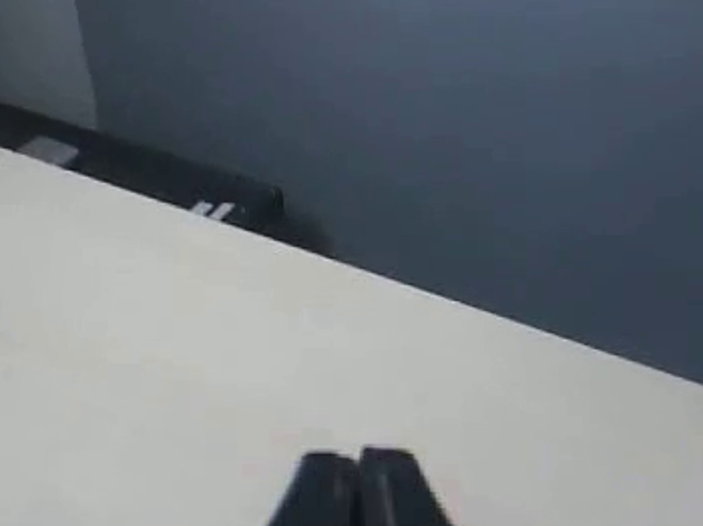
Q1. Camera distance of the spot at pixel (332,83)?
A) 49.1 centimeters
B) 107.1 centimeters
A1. B

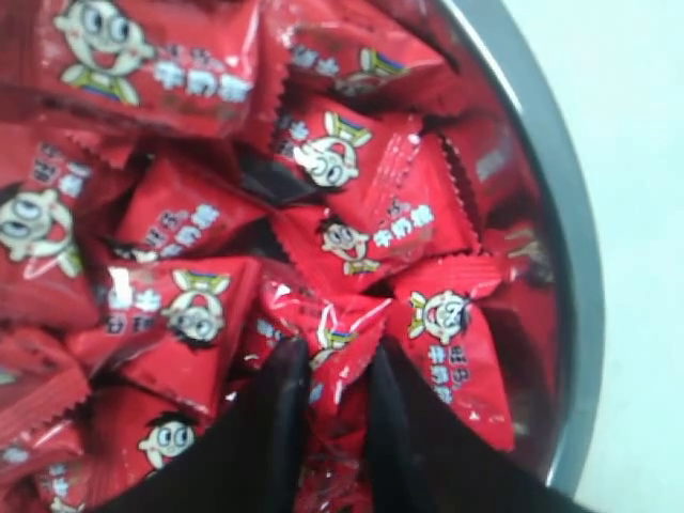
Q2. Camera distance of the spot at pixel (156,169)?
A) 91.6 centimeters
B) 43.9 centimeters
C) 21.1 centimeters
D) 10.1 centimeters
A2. D

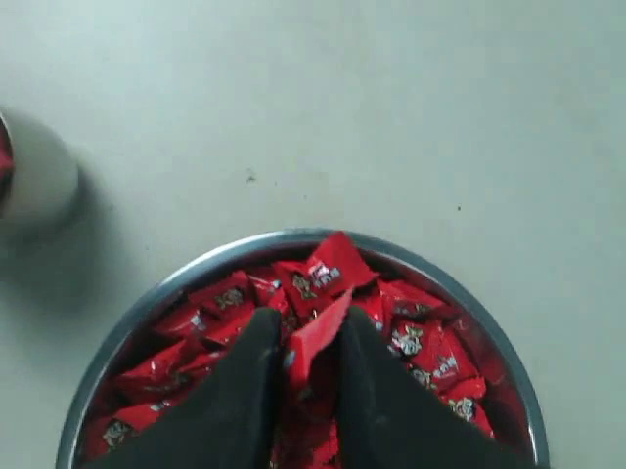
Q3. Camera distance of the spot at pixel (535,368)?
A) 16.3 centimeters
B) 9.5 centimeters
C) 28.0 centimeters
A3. C

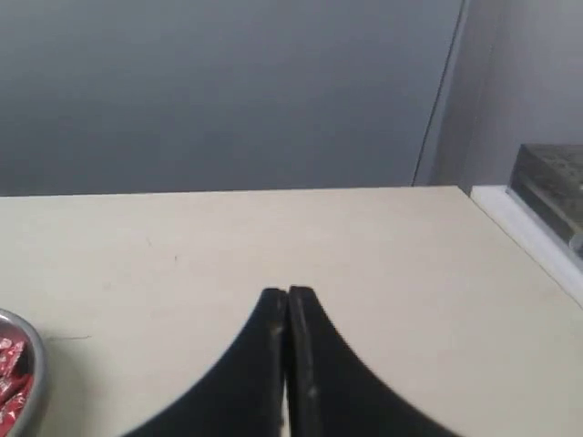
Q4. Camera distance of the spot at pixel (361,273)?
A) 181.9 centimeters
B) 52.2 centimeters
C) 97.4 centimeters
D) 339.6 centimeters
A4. B

